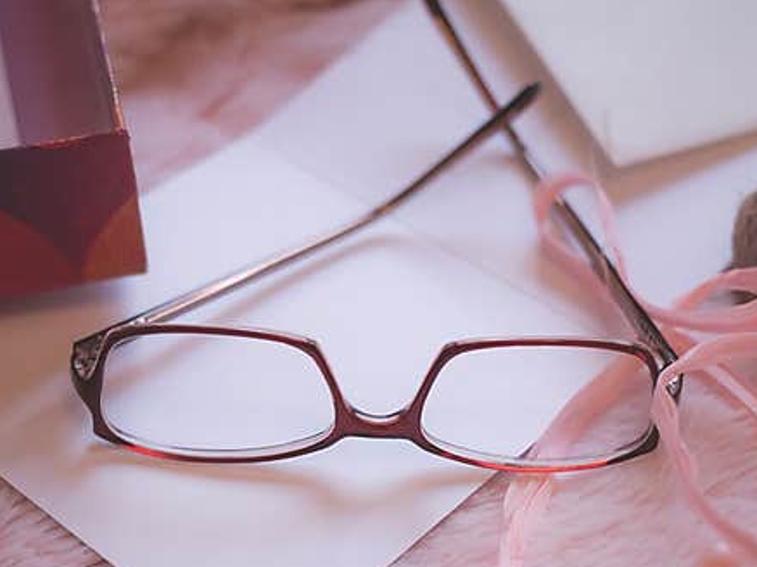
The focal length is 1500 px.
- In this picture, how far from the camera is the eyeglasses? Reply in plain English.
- The image puts the eyeglasses at a depth of 13.5 in.
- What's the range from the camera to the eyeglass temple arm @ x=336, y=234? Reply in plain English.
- The eyeglass temple arm @ x=336, y=234 has a depth from the camera of 14.4 in.
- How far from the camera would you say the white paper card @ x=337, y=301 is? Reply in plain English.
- The white paper card @ x=337, y=301 is at a depth of 14.2 in.
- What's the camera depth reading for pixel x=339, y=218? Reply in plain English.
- Seen from the camera, pixel x=339, y=218 lies at a depth of 14.7 in.
